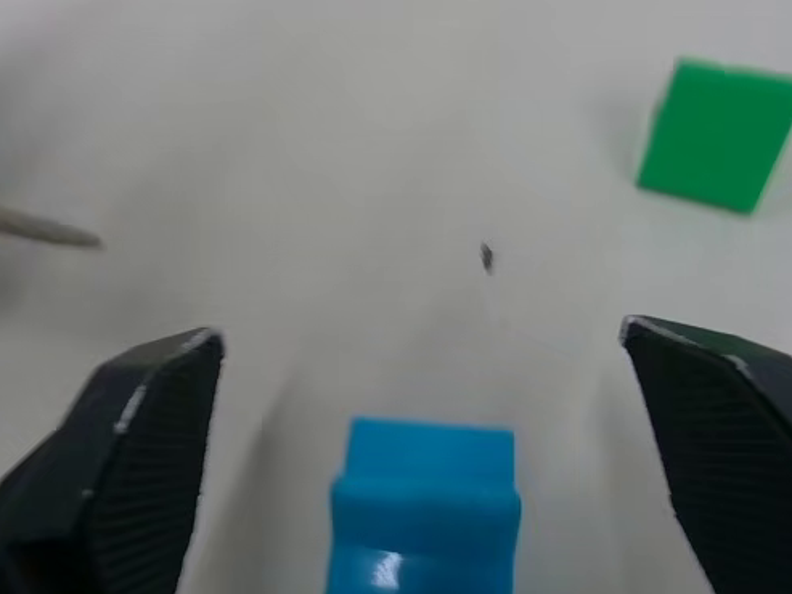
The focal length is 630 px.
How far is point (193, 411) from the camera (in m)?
0.087
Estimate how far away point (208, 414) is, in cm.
9.6
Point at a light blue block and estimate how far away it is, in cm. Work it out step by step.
Pixel: (424, 525)
Edge pixels: (331, 521), (518, 535)
Apparent size = sqrt((518 - 331)^2 + (535 - 521)^2) = 188 px
Actual size ≈ 3.0 cm
Depth = focal length * actual size / apparent size = 630 * 3.0 / 188 = 10.1 cm
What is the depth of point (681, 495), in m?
0.085
